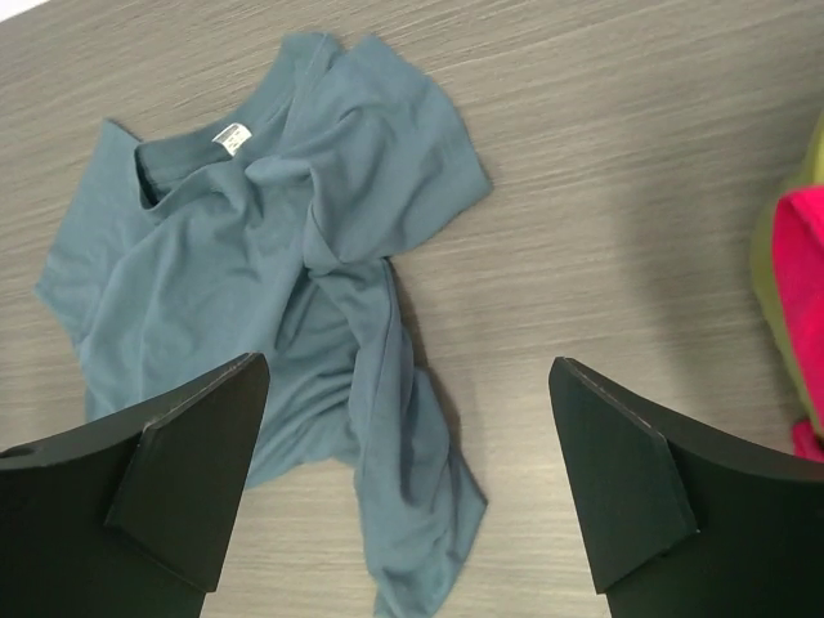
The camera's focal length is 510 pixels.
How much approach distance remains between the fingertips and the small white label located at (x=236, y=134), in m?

0.313 m forward.

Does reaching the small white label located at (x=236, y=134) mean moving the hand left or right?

I'm going with left.

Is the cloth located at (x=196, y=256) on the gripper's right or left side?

Pretty sure it's left.

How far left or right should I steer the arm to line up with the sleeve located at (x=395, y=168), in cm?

1.2 cm to the left.

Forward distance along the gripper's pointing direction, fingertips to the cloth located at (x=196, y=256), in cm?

Around 21.9 cm to go.

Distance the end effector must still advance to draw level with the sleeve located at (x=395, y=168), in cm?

I'd say 24.4 cm.

